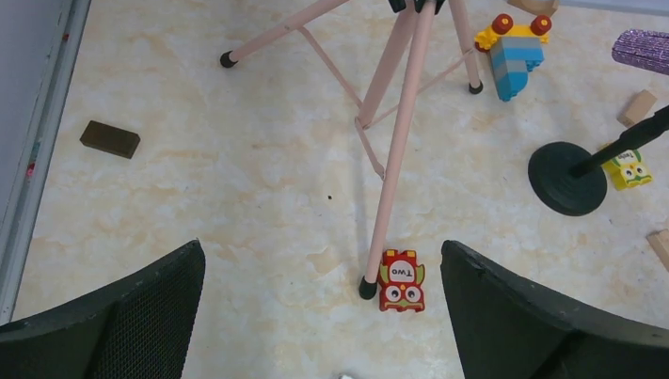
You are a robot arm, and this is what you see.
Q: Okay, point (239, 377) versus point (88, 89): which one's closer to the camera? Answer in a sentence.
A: Point (239, 377) is nearer the lens.
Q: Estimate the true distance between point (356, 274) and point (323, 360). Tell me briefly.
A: Estimated: 0.103 meters.
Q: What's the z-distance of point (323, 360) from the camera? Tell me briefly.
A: Depth: 0.434 meters.
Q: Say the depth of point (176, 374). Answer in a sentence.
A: That's 0.118 meters.
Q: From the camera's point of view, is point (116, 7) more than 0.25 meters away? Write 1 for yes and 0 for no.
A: 1
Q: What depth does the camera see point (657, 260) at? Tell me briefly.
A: About 0.553 meters.
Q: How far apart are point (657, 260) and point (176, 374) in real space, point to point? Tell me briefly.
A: roughly 0.651 meters
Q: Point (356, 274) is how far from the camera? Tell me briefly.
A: Somewhere near 0.478 meters.
